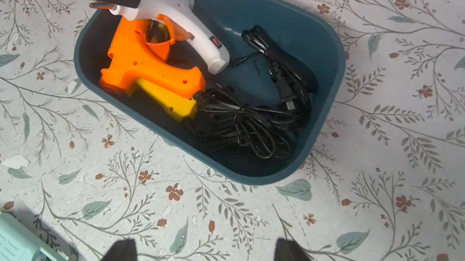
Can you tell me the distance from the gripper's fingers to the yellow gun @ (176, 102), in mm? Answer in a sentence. The gap from the gripper tips to the yellow gun @ (176, 102) is around 210 millimeters.
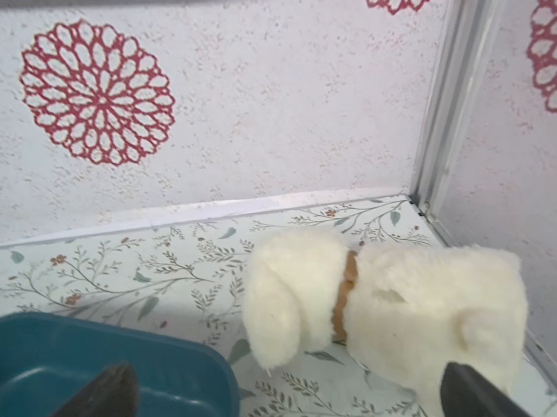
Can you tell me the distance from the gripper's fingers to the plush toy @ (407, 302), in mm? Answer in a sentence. The gap from the gripper tips to the plush toy @ (407, 302) is around 162 millimeters.
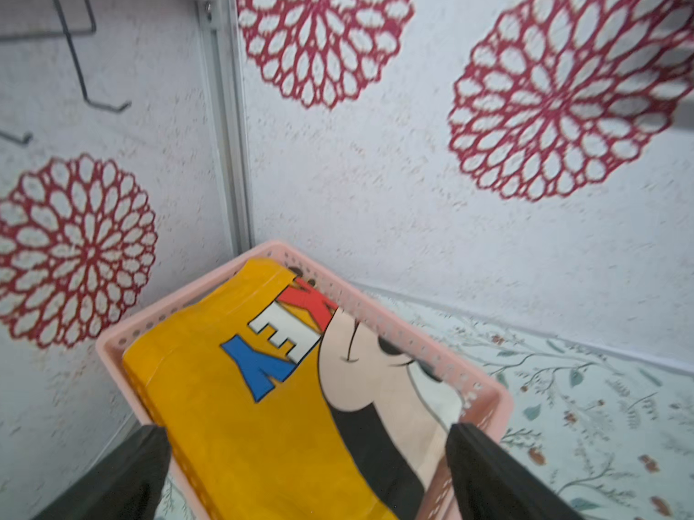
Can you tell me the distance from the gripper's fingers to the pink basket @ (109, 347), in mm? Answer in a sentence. The gap from the gripper tips to the pink basket @ (109, 347) is around 308 millimeters.
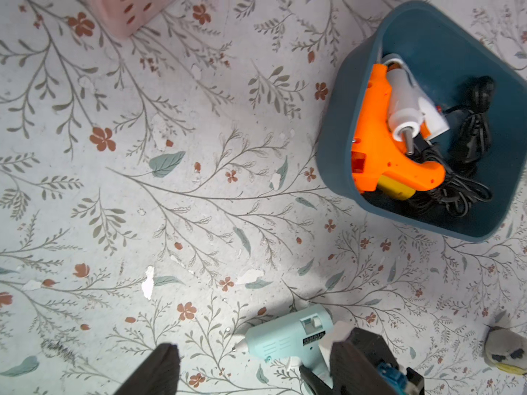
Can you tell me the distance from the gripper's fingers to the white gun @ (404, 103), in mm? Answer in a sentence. The gap from the gripper tips to the white gun @ (404, 103) is around 226 millimeters.
